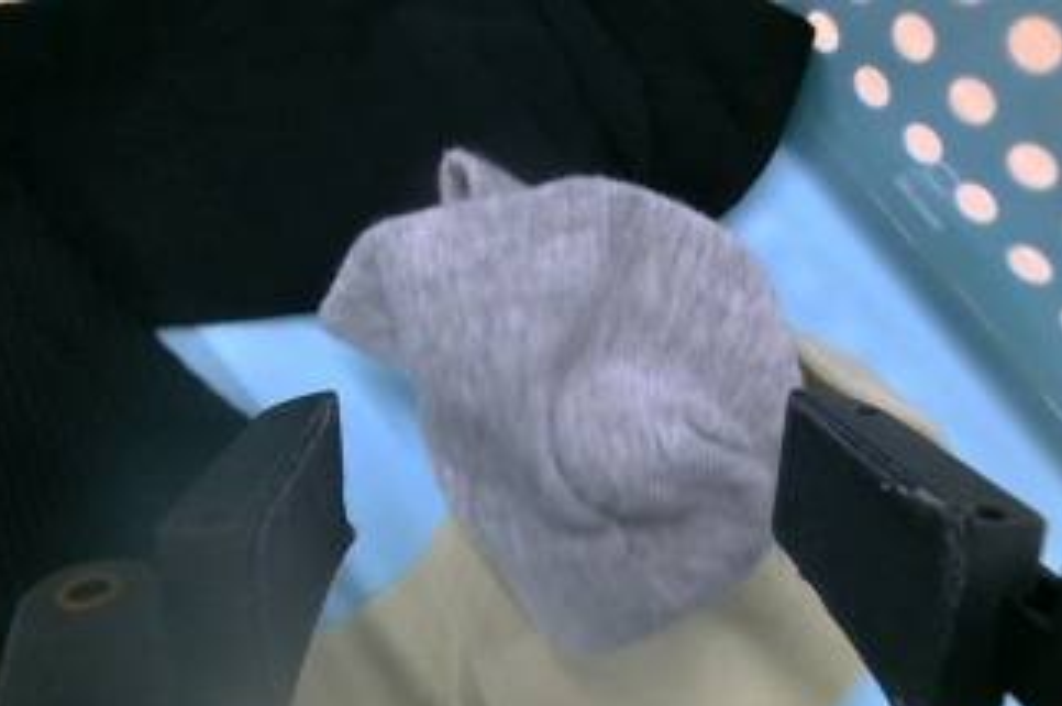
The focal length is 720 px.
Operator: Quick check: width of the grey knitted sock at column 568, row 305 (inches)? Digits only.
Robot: 2.5
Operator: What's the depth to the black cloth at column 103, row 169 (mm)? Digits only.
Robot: 165
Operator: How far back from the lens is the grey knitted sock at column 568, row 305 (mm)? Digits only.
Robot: 111
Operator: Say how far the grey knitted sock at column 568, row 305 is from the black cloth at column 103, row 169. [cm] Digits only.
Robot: 12.2
